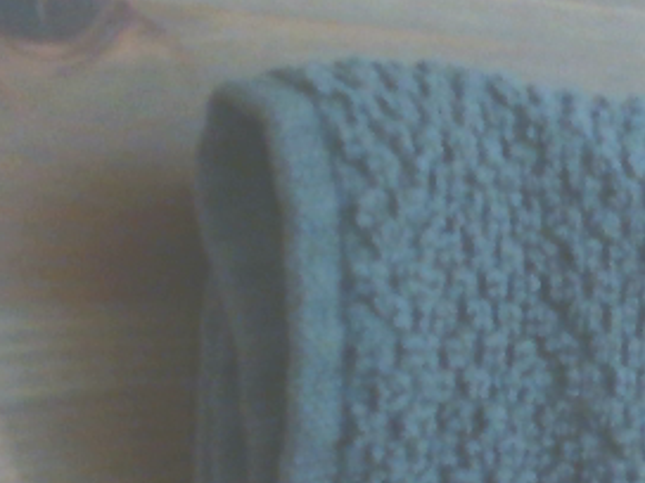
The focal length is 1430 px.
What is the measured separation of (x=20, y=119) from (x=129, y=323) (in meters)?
0.026

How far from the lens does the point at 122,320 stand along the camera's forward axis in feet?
0.526

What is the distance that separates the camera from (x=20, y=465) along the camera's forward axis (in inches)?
5.80

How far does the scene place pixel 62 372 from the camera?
15.3cm

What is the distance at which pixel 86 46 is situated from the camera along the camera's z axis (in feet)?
0.548

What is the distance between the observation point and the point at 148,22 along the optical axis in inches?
6.85

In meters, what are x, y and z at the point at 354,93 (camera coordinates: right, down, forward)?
(0.003, -0.016, 0.157)

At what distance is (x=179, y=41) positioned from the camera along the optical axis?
176 mm

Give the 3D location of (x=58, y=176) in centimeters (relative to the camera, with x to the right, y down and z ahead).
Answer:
(-2.9, -0.7, 16.0)

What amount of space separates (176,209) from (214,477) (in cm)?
3.3

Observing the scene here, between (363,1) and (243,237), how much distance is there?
2.33 inches

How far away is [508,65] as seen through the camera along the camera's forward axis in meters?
0.220

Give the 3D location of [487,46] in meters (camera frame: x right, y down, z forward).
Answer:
(0.025, -0.029, 0.217)

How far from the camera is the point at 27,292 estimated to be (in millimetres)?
153

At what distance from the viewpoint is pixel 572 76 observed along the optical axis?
0.231 metres
